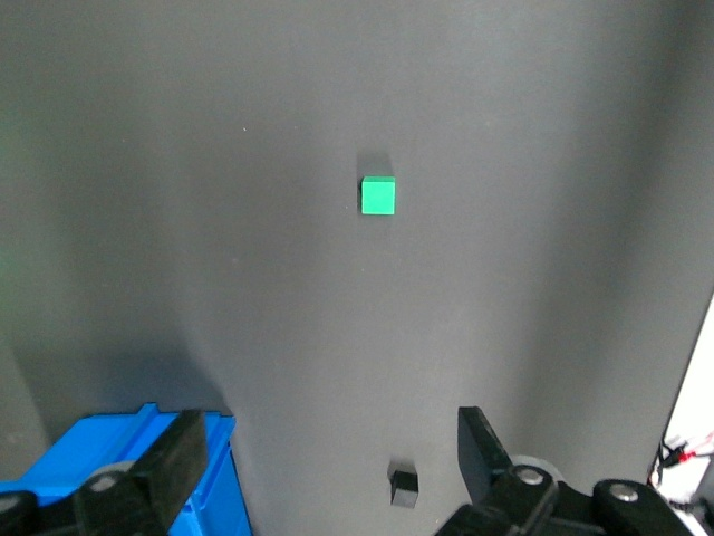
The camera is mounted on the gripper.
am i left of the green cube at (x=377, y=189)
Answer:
Yes
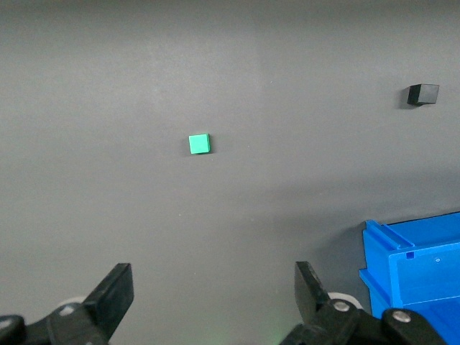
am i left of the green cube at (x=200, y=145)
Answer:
No
